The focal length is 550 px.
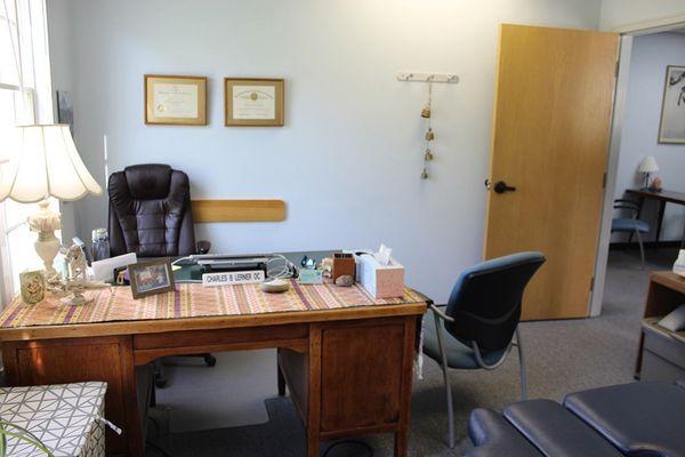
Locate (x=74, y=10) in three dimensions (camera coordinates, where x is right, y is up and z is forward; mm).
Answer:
(-1568, 1274, 3223)

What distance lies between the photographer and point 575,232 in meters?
3.99

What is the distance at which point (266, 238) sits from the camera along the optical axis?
12.2 feet

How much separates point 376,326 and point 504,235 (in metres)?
2.06

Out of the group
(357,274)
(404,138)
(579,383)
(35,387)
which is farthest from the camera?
(404,138)

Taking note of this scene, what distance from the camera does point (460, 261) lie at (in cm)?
410

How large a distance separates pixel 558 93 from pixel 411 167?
1.12 m

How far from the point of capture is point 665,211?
20.9 feet

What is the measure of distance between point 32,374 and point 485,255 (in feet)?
9.48

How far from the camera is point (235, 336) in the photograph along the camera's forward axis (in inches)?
78.5

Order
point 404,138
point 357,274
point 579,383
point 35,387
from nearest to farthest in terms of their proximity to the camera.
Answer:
point 35,387
point 357,274
point 579,383
point 404,138

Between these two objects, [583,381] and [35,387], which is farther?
[583,381]

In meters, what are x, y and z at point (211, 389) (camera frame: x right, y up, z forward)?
(-0.70, -0.85, 2.93)

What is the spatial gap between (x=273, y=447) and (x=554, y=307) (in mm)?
2495

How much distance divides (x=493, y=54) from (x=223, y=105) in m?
1.90

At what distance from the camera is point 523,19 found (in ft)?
12.6

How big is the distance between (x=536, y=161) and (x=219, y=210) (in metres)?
2.19

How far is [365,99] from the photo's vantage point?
371cm

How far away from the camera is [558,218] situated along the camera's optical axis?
393 cm

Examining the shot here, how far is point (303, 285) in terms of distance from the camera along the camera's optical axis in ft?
7.50

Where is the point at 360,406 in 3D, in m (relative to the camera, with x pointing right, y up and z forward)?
(0.07, -0.70, 2.16)

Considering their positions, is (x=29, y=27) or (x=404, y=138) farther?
(x=404, y=138)

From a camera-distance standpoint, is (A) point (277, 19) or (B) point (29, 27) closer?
(B) point (29, 27)
